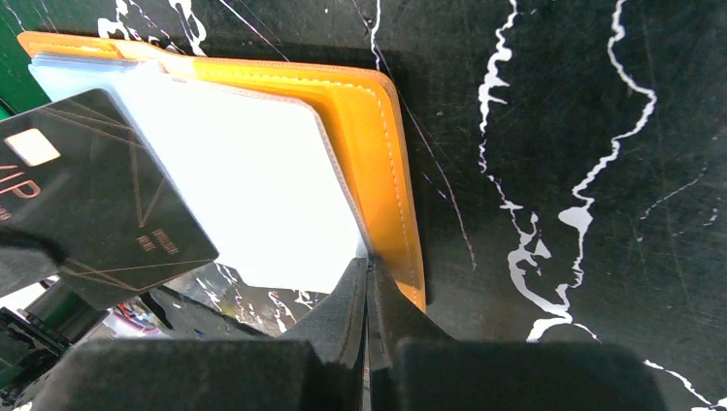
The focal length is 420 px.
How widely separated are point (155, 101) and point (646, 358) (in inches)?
6.35

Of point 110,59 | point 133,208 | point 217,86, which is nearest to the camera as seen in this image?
point 217,86

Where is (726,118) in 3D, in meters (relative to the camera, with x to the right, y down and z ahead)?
(0.060, -0.014, 0.068)

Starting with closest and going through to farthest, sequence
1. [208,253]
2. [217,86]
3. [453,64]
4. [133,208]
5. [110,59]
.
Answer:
[453,64]
[217,86]
[110,59]
[133,208]
[208,253]

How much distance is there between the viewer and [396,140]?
0.10 m

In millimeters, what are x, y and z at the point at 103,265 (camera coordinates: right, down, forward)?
(-99, 23, 162)

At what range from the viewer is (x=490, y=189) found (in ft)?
0.34

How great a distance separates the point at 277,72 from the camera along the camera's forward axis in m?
0.10

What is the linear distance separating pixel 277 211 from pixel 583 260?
0.305 ft

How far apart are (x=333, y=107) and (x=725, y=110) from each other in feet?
0.24

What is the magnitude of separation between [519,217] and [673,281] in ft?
0.12

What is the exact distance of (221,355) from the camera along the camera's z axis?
0.108 feet

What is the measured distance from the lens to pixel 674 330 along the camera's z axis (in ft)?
0.34

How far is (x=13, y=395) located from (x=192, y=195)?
36.7 centimetres

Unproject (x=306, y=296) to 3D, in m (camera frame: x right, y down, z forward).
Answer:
(-0.028, 0.045, 0.210)

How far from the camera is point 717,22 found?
0.198 ft

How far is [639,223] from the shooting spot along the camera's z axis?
8.9cm

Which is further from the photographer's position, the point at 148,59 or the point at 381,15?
the point at 148,59

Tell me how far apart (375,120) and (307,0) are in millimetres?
30

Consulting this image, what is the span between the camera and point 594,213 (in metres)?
0.09

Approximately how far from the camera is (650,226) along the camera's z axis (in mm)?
88

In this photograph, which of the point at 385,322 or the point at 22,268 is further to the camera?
the point at 22,268

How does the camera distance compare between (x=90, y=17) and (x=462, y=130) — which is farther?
(x=90, y=17)
